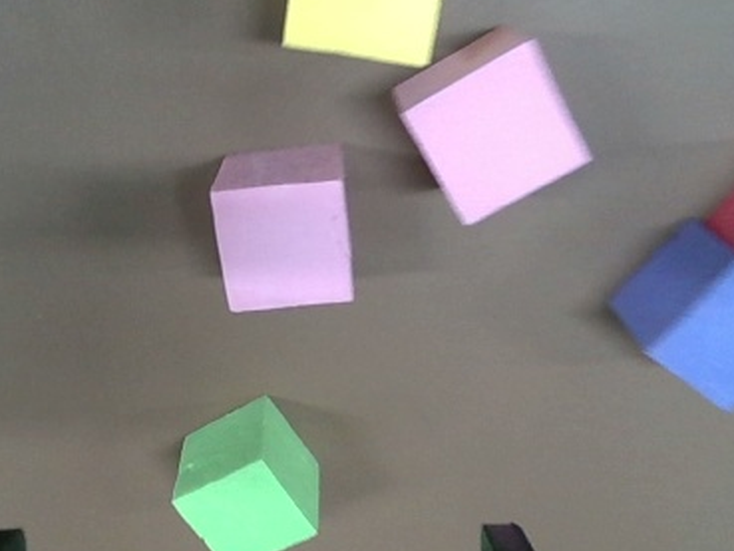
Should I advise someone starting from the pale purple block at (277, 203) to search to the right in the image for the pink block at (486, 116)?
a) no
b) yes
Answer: b)
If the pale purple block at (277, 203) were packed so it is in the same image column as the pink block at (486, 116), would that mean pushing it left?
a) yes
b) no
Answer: b)
